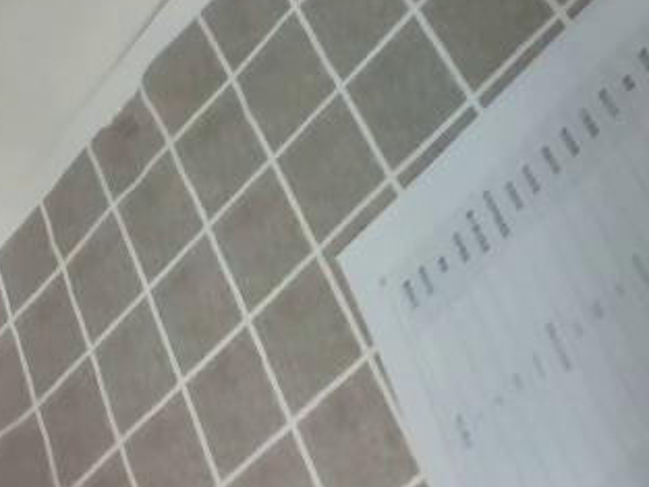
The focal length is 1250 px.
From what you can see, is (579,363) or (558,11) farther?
(558,11)

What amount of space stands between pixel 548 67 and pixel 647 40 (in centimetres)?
3.8

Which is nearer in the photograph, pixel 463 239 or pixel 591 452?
pixel 591 452

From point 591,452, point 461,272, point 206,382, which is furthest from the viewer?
point 206,382

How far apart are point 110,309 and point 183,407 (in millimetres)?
65

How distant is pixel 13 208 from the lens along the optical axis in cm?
58.2

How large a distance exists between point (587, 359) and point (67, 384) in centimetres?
25.3

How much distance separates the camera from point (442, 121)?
426 mm

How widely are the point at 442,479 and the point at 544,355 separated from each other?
54 mm

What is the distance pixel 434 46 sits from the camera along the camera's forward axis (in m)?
0.437

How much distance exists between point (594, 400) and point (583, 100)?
0.097m

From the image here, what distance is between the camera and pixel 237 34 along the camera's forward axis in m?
0.510

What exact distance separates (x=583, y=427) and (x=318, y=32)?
20.2 cm

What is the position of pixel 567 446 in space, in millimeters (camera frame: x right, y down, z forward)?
(67, 56, 346)

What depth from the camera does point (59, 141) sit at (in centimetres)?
57.2

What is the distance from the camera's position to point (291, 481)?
425mm

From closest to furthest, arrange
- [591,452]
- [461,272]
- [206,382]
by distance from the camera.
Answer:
[591,452]
[461,272]
[206,382]

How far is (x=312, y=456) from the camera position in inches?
16.61

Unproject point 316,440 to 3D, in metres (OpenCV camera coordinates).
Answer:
(-0.003, 0.067, 0.423)

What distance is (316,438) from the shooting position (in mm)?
423

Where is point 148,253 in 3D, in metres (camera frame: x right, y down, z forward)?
(-0.071, 0.004, 0.510)

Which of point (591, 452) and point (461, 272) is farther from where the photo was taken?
point (461, 272)

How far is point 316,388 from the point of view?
0.429m
